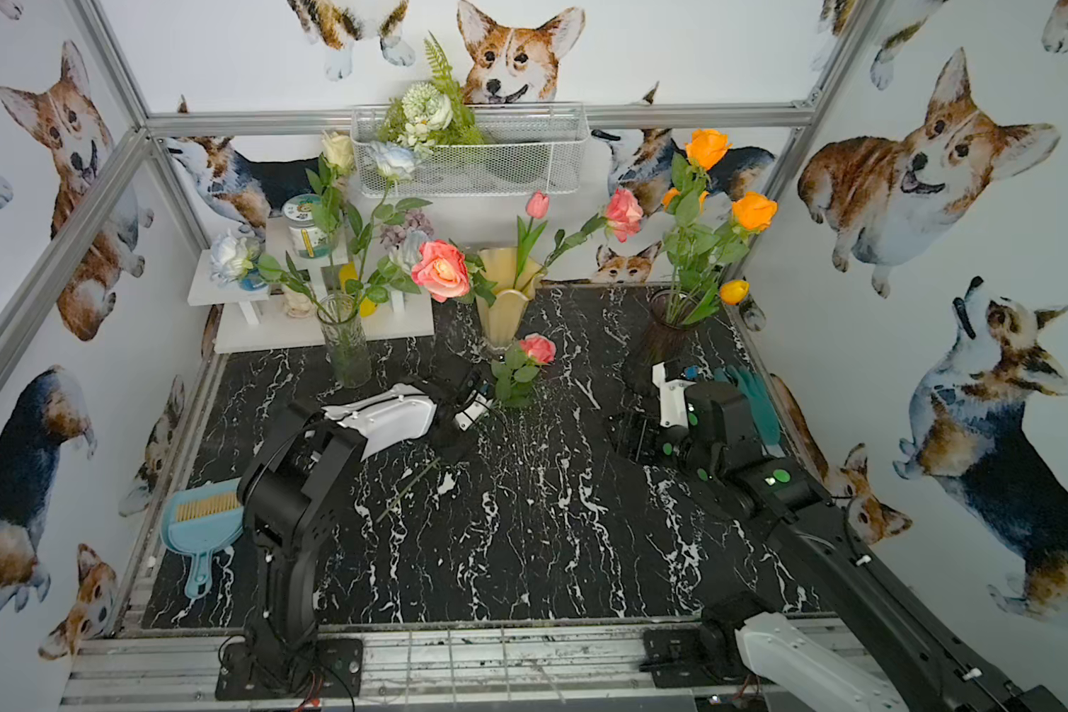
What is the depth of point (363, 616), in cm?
80.1
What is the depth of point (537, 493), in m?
0.924
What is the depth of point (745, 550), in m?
0.857
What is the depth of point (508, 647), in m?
0.781
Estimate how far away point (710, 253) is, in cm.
90.3
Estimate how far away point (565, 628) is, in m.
0.798
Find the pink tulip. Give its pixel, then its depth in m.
(536, 205), 0.905 m
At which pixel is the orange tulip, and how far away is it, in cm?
(732, 293), 80.7 cm
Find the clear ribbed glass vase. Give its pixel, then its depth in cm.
(351, 362), 101.1 cm
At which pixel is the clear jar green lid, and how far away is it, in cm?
(306, 237), 93.3 cm
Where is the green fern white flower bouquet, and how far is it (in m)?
(433, 113), 0.789 m
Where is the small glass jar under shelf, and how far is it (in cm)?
(293, 305), 117.4 cm
